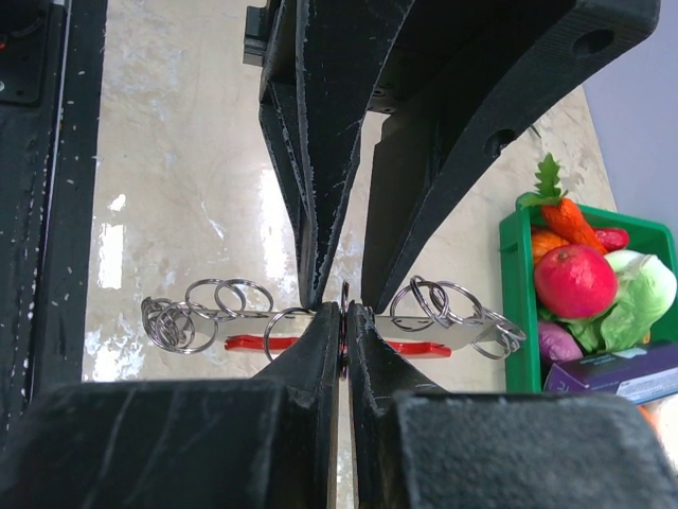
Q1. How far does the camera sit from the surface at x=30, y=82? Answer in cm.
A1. Roughly 42 cm.

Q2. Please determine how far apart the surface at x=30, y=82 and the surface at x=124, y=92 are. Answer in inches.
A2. Best guess: 3 in.

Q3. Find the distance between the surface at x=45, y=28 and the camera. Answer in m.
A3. 0.43 m.

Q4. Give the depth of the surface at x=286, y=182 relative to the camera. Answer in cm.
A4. 15 cm.

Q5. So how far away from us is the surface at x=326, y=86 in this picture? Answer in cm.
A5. About 9 cm from the camera.

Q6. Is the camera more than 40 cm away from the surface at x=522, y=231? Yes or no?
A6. yes

